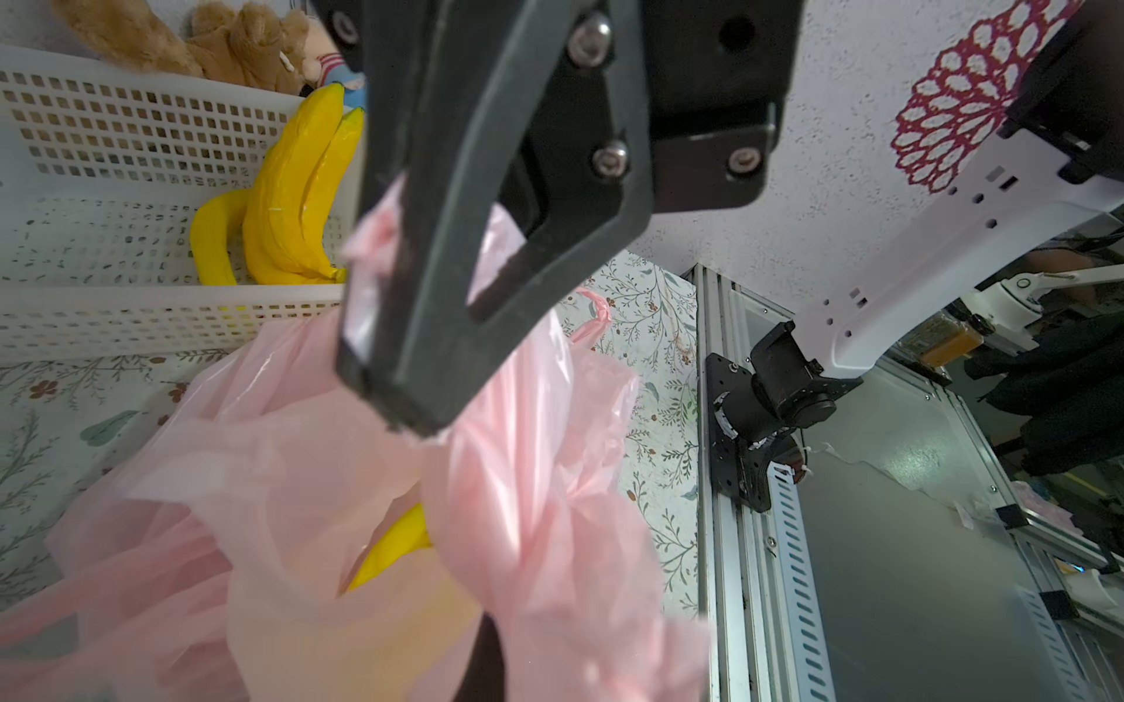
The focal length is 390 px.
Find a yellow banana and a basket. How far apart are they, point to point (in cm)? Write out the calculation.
Yellow banana: at (216, 225), depth ≈ 38.4 cm
Basket: at (123, 147), depth ≈ 36.4 cm
Gap across the image ≈ 9.6 cm
Depth gap = 38.4 − 36.4 = 2.0 cm
Distance = √(gap across the image² + depth gap²) = √(9.6² + 2.0²) = 9.8 cm
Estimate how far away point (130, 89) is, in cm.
34.4
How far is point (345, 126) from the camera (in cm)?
40.9
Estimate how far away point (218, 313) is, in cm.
27.9
